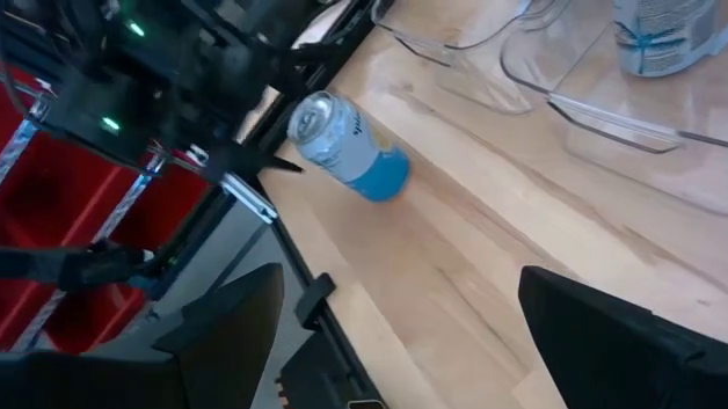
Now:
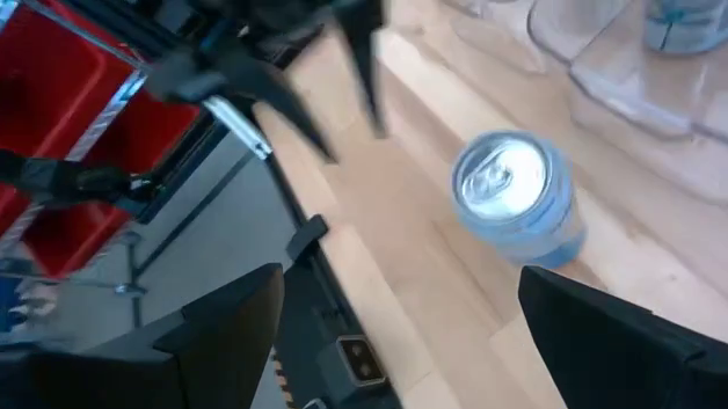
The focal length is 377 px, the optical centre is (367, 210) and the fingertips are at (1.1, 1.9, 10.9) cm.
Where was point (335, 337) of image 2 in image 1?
[346, 402]
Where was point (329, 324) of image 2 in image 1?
[340, 389]
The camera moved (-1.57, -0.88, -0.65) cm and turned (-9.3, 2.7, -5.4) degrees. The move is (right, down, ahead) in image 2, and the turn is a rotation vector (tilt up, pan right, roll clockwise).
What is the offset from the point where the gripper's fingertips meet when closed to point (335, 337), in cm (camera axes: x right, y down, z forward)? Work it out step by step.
Match in image 1: (346, 402)
Lens distortion: small
With the camera's turn undone = (346, 402) rotated by (9.3, -2.7, 5.4) degrees = (316, 328)
Disparity in x = 316 - 335 = -19 px
Pixels from centre = 316 - 367 = -51 px
Depth = (focal length * move right - pixels from centre * move ahead) / disparity = (377 * (-1.57) - (-51) * (-0.65)) / (-19) = (-591.89 - 33.15) / (-19) = -625.04 / (-19) = 32.9 cm
Right of the camera = (x - centre x) * depth / focal length = (335 - 367) * 32.9 / 377 = -2.8 cm
Down from the camera = (y - centre y) * depth / focal length = (337 - 210) * 32.9 / 377 = 11.1 cm
From the fingertips = (right, down, depth) - fingertips = (-2.8, 11.1, 32.9) - (1.1, 1.9, 10.9) = (-3.9, 9.2, 22.0) cm
Between the fingers? no
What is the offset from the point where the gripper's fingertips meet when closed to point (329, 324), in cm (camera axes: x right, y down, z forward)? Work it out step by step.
Match in image 1: (340, 389)
Lens distortion: small
With the camera's turn undone = (340, 389) rotated by (9.3, -2.7, 5.4) degrees = (311, 316)
Disparity in x = 311 - 329 = -18 px
Pixels from centre = 311 - 367 = -56 px
Depth = (focal length * move right - pixels from centre * move ahead) / disparity = (377 * (-1.57) - (-56) * (-0.65)) / (-18) = (-591.89 - 36.4) / (-18) = -628.29 / (-18) = 34.9 cm
Right of the camera = (x - centre x) * depth / focal length = (329 - 367) * 34.9 / 377 = -3.5 cm
Down from the camera = (y - centre y) * depth / focal length = (324 - 210) * 34.9 / 377 = 10.6 cm
From the fingertips = (right, down, depth) - fingertips = (-3.5, 10.6, 34.9) - (1.1, 1.9, 10.9) = (-4.6, 8.7, 24.0) cm
Between the fingers? no
